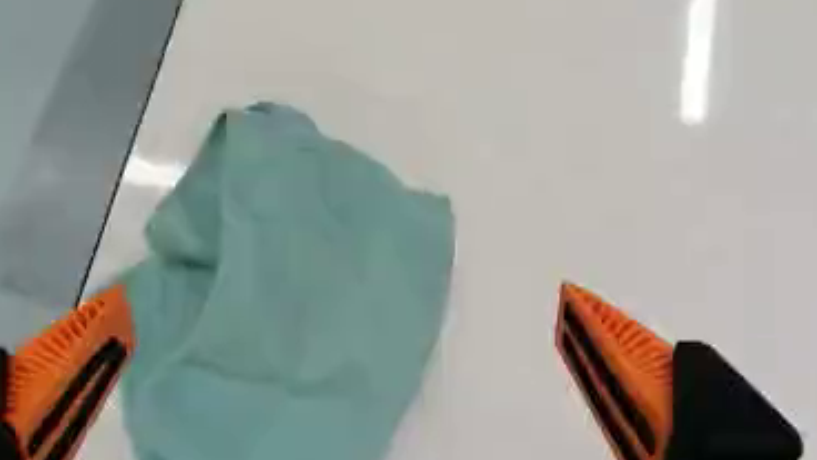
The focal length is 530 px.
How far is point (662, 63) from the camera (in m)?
0.372
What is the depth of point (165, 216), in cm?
29.1
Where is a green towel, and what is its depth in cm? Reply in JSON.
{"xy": [285, 294], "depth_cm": 27.3}
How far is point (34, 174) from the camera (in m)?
1.121
